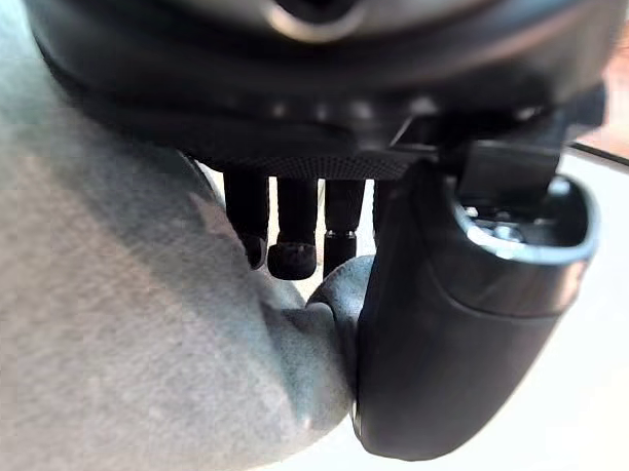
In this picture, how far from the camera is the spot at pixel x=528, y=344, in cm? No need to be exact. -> 5
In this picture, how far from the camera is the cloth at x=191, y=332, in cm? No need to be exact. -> 6
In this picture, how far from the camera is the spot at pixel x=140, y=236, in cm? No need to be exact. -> 6
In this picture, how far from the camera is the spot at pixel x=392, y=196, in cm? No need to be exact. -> 6
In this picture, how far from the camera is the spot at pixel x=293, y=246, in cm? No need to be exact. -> 14
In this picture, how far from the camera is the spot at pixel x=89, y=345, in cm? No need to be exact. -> 6
